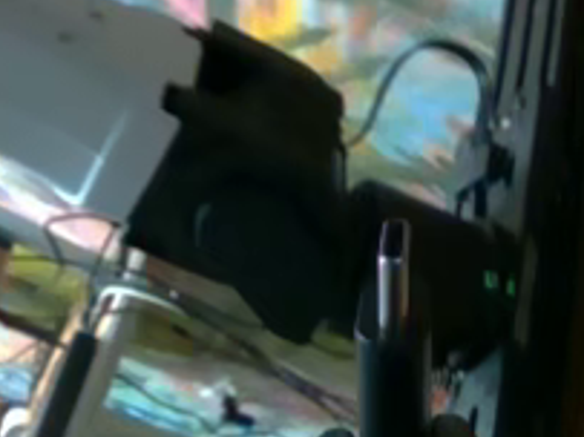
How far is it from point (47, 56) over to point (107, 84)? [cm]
about 2.0 cm
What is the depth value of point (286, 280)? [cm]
about 31.6 cm
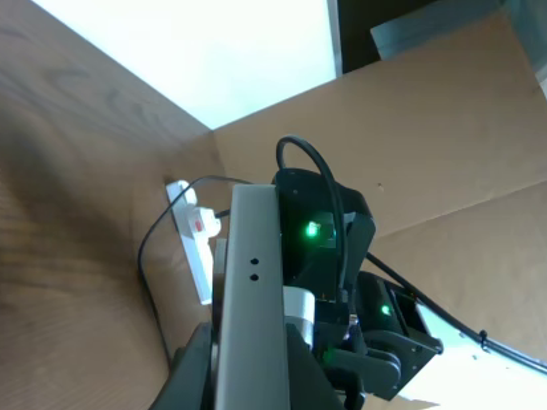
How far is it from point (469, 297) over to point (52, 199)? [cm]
about 92.3 cm
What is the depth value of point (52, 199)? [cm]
about 42.2 cm
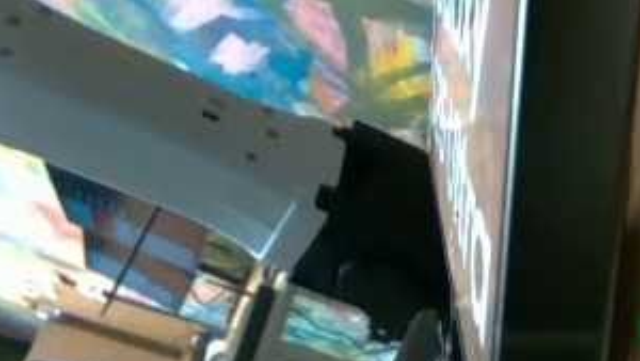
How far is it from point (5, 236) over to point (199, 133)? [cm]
about 307.7 cm
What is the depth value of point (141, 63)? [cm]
about 33.0 cm
